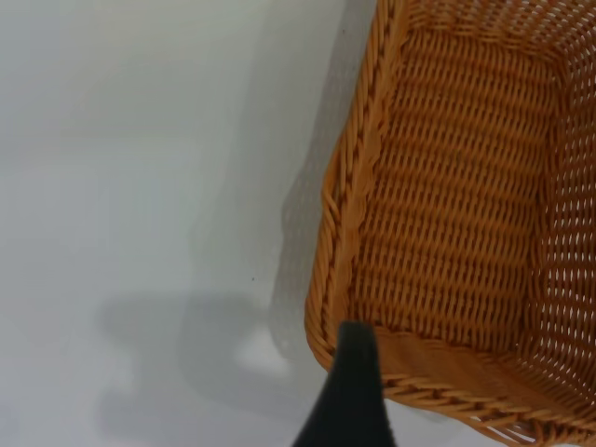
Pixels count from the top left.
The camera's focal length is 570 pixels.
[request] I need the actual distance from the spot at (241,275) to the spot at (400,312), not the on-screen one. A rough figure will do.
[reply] About 4in
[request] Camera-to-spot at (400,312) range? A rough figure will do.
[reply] About 15in
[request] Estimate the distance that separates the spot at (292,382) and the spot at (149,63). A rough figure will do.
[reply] About 9in
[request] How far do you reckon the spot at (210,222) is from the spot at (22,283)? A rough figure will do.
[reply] About 5in
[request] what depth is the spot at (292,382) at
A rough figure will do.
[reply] About 15in
